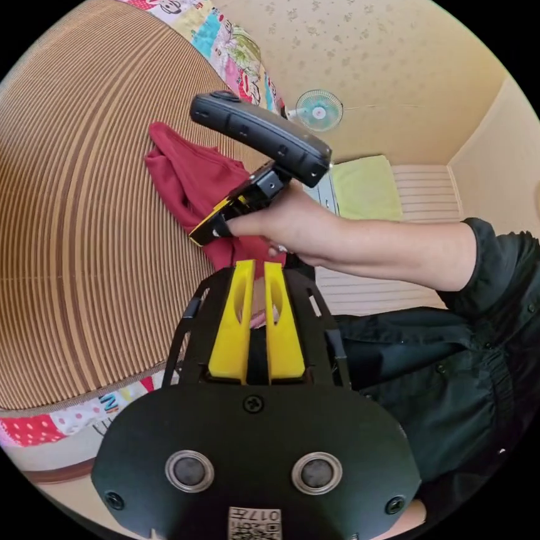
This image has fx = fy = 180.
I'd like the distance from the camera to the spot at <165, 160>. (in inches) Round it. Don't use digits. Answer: eleven inches
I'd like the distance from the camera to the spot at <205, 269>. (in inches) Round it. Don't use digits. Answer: sixteen inches
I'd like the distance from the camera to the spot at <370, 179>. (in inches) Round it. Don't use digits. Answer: ninety-five inches
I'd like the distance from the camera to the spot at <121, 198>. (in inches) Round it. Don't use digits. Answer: nine inches
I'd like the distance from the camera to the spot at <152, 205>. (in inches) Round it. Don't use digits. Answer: eleven inches
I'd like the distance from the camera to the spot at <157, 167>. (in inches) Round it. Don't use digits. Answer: eleven inches
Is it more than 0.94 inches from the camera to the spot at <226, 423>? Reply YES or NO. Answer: YES
